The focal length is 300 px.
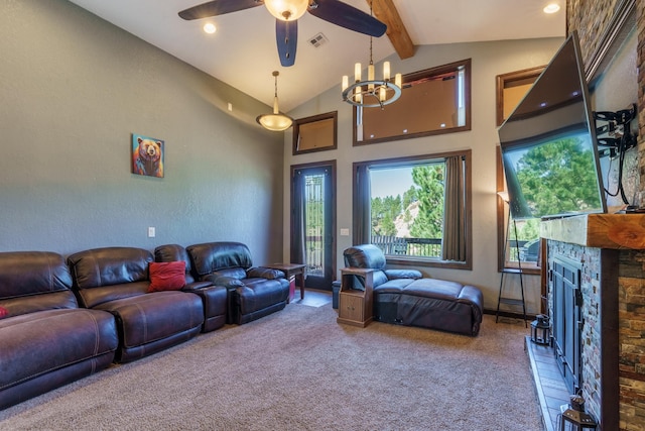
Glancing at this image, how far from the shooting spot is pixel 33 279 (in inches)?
107

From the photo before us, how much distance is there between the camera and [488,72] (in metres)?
4.34

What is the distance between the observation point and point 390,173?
5574 millimetres

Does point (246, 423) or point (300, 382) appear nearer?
point (246, 423)

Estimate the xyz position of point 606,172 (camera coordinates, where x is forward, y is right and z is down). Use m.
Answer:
(2.20, 2.07, -0.32)

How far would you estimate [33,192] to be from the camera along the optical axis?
3.01m

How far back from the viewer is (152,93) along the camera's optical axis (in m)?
4.04

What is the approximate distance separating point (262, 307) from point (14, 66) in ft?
11.8

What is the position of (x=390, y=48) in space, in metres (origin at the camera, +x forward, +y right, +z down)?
(4.95, 1.12, -2.73)

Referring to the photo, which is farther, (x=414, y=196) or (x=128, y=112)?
(x=414, y=196)

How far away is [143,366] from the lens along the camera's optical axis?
2.66 meters

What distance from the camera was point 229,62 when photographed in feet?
15.1

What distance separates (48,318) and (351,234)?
409cm

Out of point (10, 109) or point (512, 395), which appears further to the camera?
point (10, 109)

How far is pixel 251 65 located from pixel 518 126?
3.91 m

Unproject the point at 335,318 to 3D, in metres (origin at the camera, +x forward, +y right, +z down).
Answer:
(4.06, 0.17, 1.38)

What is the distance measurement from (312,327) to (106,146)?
3.27 metres

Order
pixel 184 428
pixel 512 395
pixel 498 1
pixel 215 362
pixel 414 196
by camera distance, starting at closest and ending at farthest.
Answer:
pixel 184 428 → pixel 512 395 → pixel 215 362 → pixel 498 1 → pixel 414 196

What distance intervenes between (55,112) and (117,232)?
4.63ft

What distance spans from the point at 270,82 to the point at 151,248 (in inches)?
131

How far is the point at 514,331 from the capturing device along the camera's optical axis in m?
3.59

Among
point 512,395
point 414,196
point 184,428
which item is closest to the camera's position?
point 184,428

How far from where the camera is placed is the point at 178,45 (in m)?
4.12
